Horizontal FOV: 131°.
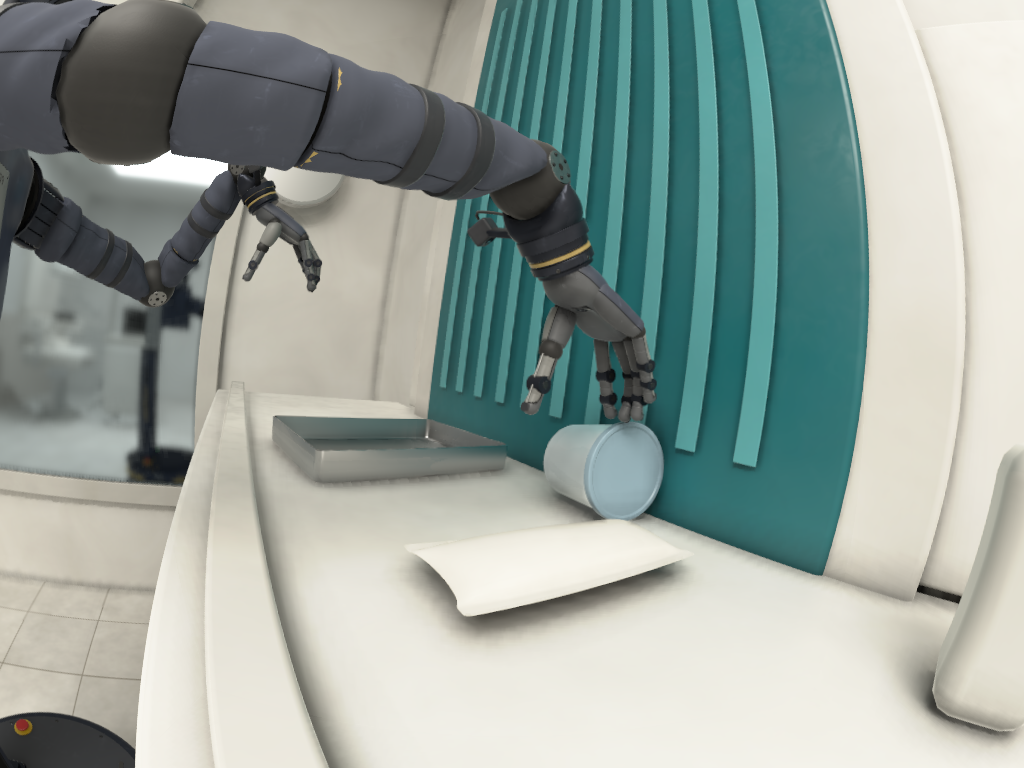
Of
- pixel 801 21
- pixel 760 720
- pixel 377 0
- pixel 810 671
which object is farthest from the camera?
pixel 377 0

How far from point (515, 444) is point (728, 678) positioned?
0.577 metres

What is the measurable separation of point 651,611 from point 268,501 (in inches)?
14.04

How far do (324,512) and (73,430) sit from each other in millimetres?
1556

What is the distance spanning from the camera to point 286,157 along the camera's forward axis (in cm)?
19.5

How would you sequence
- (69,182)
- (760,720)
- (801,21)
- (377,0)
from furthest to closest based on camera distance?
1. (377,0)
2. (69,182)
3. (801,21)
4. (760,720)

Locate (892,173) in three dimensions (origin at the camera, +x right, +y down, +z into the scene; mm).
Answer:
(371, -205, 291)

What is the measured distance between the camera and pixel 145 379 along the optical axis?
122.6 cm

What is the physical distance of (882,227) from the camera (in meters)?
0.308

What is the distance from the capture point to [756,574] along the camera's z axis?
0.346 meters

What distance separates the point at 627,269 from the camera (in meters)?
0.580

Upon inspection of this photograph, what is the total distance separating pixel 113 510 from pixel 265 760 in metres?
1.831

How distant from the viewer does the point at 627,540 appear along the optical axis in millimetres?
327

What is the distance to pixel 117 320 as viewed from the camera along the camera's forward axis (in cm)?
114.0

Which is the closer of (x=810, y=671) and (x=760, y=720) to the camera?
(x=760, y=720)

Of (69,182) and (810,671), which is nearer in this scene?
(810,671)

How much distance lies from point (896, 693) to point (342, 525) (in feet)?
1.457

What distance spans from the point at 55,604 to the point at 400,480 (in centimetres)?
175.1

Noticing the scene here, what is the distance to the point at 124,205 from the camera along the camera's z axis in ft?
3.571

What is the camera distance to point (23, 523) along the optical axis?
36.35 inches

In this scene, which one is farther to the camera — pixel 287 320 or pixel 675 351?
pixel 287 320

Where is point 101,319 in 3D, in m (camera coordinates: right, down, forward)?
(-1.447, -0.227, 1.101)

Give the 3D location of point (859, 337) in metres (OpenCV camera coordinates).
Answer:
(0.322, -0.043, 0.328)
